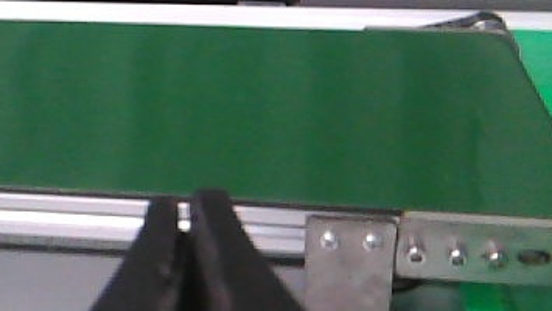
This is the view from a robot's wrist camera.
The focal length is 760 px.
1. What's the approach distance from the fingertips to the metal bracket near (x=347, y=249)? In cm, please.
14.8 cm
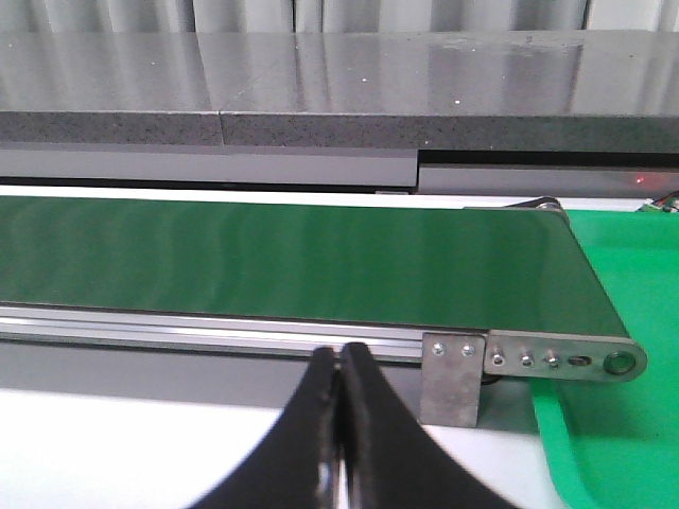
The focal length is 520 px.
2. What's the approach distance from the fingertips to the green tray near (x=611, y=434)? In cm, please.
14.8 cm
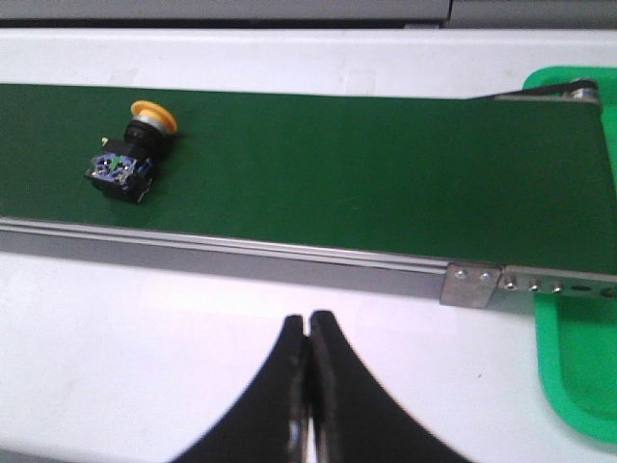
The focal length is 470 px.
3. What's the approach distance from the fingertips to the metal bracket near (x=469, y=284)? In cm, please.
19.7 cm
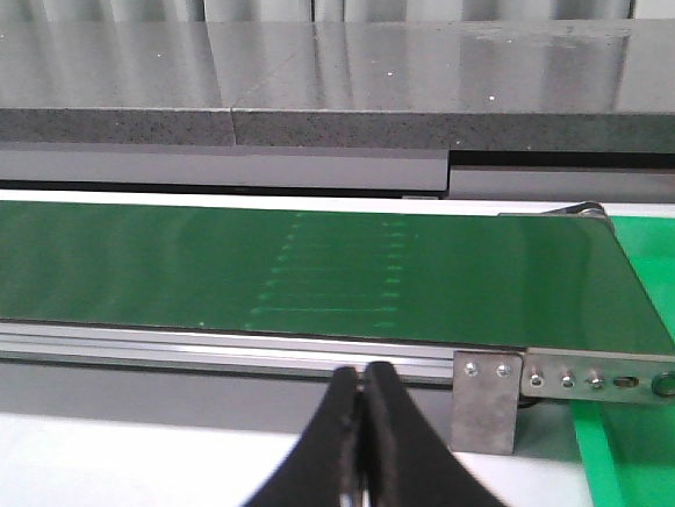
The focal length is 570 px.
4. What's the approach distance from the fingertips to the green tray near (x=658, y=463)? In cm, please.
14.8 cm
